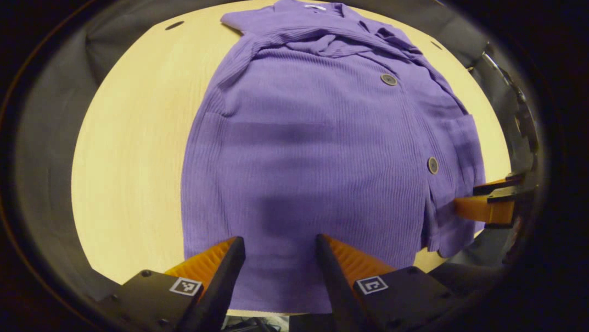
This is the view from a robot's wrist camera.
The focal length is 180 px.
(1) As seen in the photo, which lies farther from the camera: pixel [196, 103] or pixel [331, 272]?
Solution: pixel [196, 103]
(2) Let me know the depth of the pale wooden tabletop seen at [131, 146].
Solution: 0.152 m
(3) From this vantage point, how far off is the purple cardigan seen at [323, 151]?
Solution: 0.167 m
(4) How far does the camera sit from pixel [237, 293]?
Solution: 0.128 m
(5) Which is nearer to us in this shot, pixel [313, 242] or pixel [355, 95]?
Solution: pixel [313, 242]
(6) I'd like the distance from the camera to pixel [281, 161].
Solution: 0.163 m
(7) is pixel [398, 73] closer than 0.1 m to the camera
Solution: no
(8) What's the straight distance from the pale wooden tabletop seen at [131, 146] over to the purple cardigan seen at [323, 151]?
Solution: 0.238 m
